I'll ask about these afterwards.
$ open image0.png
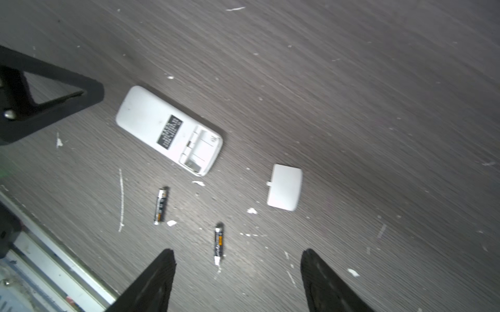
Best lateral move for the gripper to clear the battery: right.
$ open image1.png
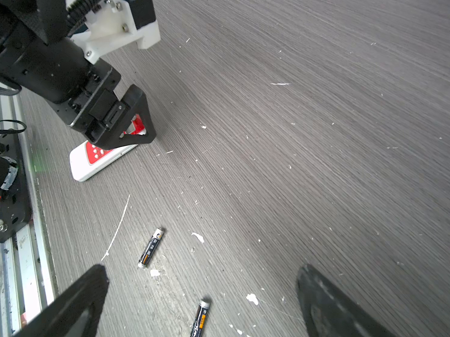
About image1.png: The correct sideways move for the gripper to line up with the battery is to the left.
